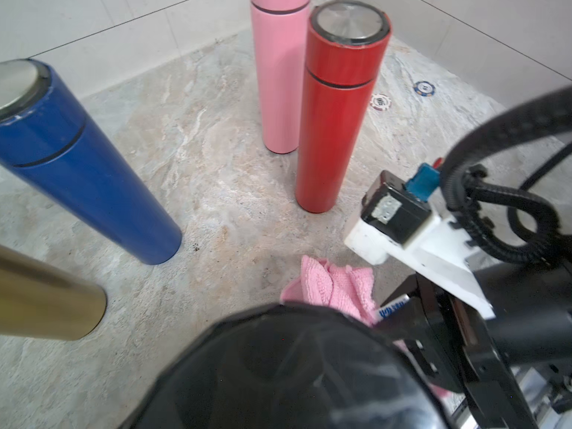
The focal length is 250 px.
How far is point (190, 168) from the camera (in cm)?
39.8
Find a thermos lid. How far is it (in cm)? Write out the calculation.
Position in the image: (350, 23)
Edges: (312, 22), (388, 22)
Span in the image = 388 - 312 = 76 px
Physical span: about 5.6 cm
Depth = focal length * physical span / span in the image = 250 * 5.6 / 76 = 18.4 cm
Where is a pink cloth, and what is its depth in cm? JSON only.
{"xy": [330, 285], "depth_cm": 21.6}
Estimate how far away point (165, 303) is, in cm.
30.7
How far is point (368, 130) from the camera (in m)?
0.437
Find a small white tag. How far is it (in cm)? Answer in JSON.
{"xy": [382, 313], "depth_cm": 19.5}
